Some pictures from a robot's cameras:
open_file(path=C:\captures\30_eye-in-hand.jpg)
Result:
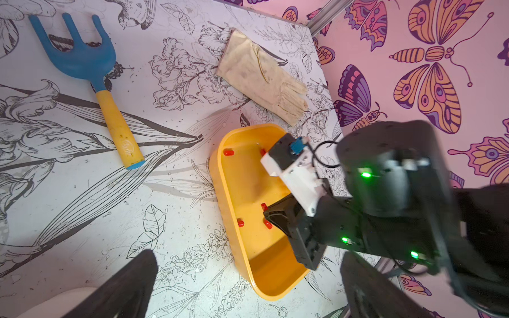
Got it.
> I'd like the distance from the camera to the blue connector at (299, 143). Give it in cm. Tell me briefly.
Close to 22.4 cm.
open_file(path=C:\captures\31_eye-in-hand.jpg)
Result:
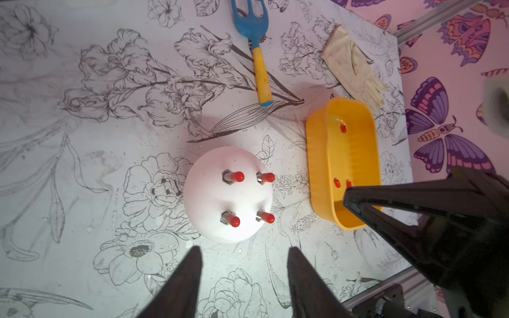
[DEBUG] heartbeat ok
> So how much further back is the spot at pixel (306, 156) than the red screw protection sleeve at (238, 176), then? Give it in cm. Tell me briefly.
It's 22.4 cm farther away.
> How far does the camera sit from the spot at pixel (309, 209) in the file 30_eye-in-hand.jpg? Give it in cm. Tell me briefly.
I'd say 23.2 cm.
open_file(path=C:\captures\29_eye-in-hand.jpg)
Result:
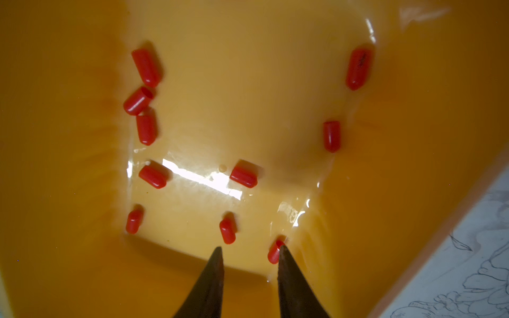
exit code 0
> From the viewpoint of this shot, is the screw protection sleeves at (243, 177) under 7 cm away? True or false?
false
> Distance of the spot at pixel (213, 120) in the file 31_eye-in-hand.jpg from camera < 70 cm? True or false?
true
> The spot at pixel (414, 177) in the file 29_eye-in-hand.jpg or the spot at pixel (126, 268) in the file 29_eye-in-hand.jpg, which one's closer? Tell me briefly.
That would be the spot at pixel (414, 177) in the file 29_eye-in-hand.jpg.
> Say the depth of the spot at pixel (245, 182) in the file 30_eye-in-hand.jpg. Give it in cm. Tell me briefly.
It's roughly 36.3 cm from the lens.
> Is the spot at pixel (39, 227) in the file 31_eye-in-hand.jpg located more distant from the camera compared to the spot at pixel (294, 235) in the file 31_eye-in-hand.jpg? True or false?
false
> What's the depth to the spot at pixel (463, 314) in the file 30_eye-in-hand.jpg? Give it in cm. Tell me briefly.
It's roughly 52.6 cm from the lens.
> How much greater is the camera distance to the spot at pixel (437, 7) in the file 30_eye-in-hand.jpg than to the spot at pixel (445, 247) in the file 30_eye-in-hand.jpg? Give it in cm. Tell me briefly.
28.8 cm behind.
